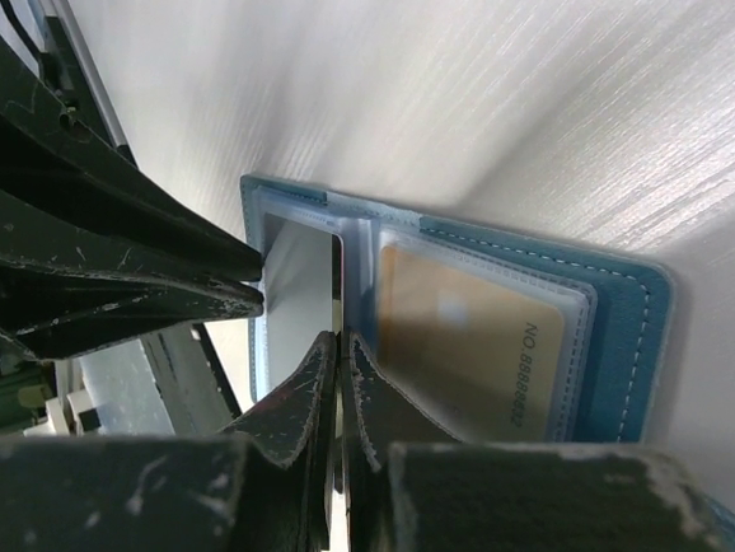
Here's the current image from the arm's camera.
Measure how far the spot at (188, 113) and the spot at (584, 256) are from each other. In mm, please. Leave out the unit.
198

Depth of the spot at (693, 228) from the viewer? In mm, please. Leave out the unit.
83

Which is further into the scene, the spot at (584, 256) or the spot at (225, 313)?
spot at (225, 313)

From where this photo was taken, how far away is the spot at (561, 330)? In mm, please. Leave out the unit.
102

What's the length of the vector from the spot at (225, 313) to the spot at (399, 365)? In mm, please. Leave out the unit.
73

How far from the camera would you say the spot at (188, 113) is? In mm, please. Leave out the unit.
232

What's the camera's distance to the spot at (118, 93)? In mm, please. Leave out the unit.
311

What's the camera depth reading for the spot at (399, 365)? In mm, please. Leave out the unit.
141

